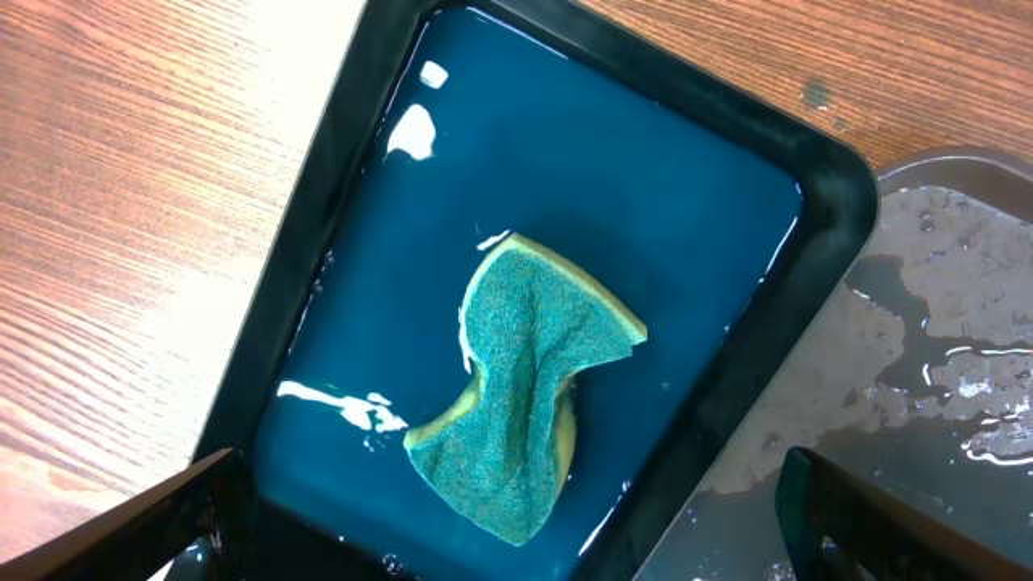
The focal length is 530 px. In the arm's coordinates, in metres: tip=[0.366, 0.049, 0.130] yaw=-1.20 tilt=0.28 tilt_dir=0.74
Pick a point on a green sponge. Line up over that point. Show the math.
Green sponge: pixel (546, 325)
Where the gripper would land: (545, 326)
Offset right in the picture: about 0.000 m
Offset up in the picture: about 0.001 m
Picture right, in the arm's axes = (cos(yaw), sin(yaw)) = (cos(-1.20), sin(-1.20)) = (0.362, -0.932)
Picture up, in the arm's axes = (-sin(yaw), cos(yaw)) = (0.932, 0.362)
Move = offset right * picture right + offset up * picture up = 0.000 * (0.362, -0.932) + 0.001 * (0.932, 0.362) = (0.001, 0.000) m
Target = tip + move = (0.366, 0.049) + (0.001, 0.000) = (0.367, 0.049) m
Length of the move = sqrt(0.001^2 + 0.000^2) = 0.001 m
Lined up to begin with (within 0.02 m)? 0.001 < 0.02, so yes
